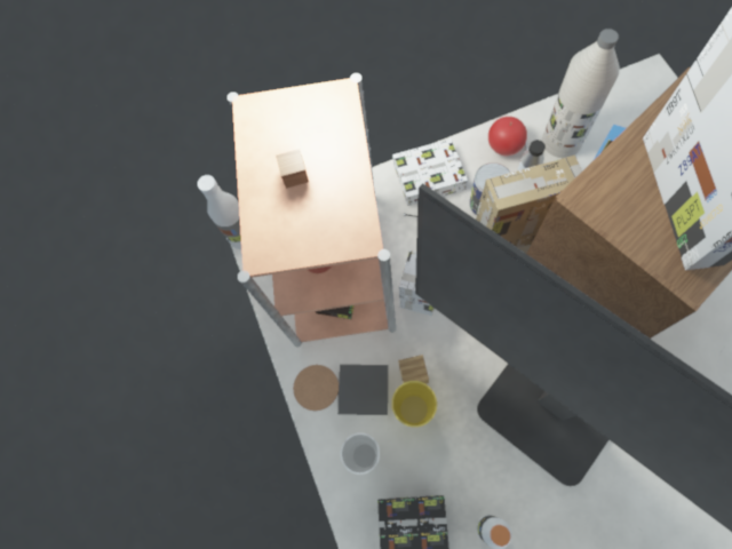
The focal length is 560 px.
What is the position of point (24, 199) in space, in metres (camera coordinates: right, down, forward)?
(-1.316, -0.289, 2.182)

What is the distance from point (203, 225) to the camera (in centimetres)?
208.6

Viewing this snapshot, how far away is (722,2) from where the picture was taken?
7.448ft

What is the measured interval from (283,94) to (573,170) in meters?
0.505

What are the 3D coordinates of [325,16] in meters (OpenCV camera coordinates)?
(-0.173, -1.102, 2.393)

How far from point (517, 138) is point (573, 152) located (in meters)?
0.137

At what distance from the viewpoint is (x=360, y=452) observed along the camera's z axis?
1027 mm

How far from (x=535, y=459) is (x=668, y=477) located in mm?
228

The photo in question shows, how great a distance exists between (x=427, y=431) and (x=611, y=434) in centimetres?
32.5

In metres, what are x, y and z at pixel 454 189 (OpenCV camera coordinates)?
(0.189, -0.181, 1.185)

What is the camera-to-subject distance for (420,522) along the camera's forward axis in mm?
923

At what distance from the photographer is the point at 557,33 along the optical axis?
7.465ft

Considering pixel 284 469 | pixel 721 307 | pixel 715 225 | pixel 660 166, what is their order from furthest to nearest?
pixel 284 469 → pixel 721 307 → pixel 660 166 → pixel 715 225

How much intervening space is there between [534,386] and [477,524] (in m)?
0.266

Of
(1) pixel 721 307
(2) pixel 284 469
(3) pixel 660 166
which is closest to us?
(3) pixel 660 166

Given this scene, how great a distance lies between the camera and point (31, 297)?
203.5 centimetres

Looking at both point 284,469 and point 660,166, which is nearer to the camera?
point 660,166

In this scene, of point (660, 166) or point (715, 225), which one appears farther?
point (660, 166)

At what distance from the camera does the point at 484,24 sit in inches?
91.27

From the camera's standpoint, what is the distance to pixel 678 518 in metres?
0.953

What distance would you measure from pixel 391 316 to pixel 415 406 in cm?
18.7

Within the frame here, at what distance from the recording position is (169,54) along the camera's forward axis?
2.382 m
